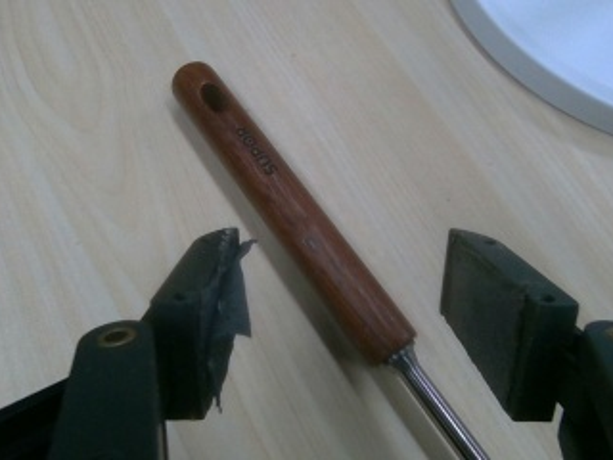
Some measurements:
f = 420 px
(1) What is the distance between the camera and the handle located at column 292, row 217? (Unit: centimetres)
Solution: Roughly 13.2 centimetres
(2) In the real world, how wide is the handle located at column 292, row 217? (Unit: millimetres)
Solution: Roughly 17 millimetres
